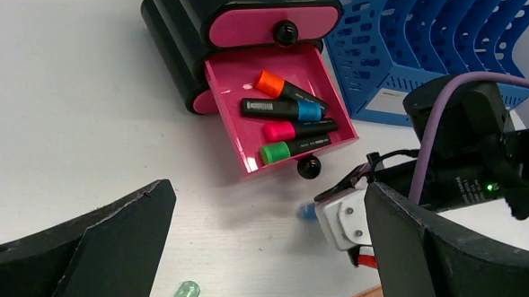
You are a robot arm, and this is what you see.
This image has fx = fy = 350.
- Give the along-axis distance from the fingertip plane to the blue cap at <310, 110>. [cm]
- Approx. 25.1 cm.
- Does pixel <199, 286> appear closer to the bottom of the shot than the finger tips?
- Yes.
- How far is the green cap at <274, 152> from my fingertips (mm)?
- 271 mm, roughly.
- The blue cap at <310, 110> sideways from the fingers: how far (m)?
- For the blue cap at <310, 110>: 0.042 m to the right.
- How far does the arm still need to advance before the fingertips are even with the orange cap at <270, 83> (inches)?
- Looks like 10.8 in.
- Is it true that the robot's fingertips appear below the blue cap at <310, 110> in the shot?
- Yes.
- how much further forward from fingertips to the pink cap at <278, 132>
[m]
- About 0.212 m.
